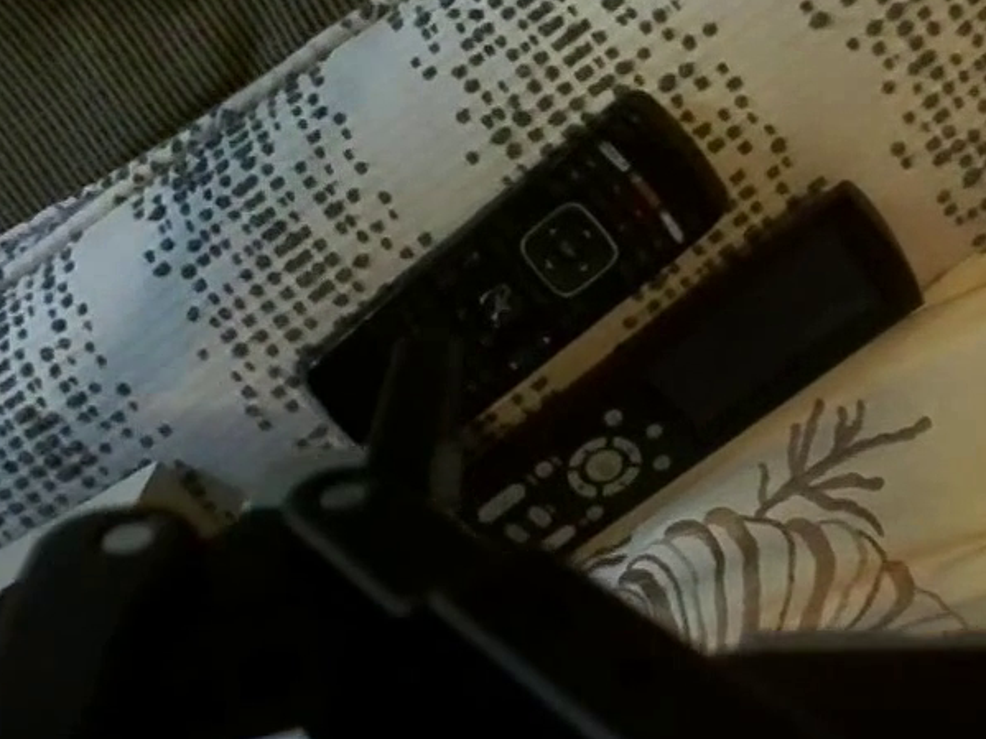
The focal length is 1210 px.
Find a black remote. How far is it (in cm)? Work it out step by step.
Position in the image: (565, 244)
Endpoints: (465, 224), (565, 344)
Span in pixels = sqrt((565 - 465)^2 + (344 - 224)^2) = 156 px
Real span: about 5.3 cm
Depth = focal length * real span / span in pixels = 1210 * 5.3 / 156 = 41.1 cm
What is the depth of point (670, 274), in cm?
42.2
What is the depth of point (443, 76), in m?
0.412
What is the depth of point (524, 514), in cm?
43.6
